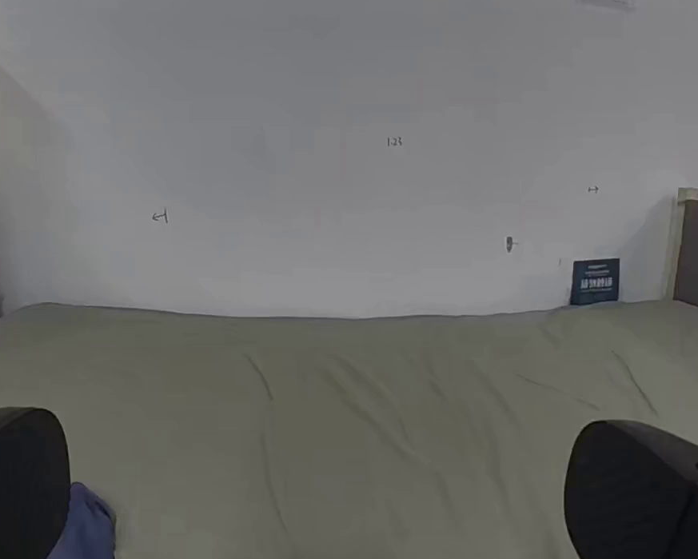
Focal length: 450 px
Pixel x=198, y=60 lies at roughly 41.5 inches from the camera.
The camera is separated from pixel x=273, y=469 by 24.2 inches.
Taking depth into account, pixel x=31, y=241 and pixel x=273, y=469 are 42.9 inches apart.
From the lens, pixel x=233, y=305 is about 49.0 inches away.
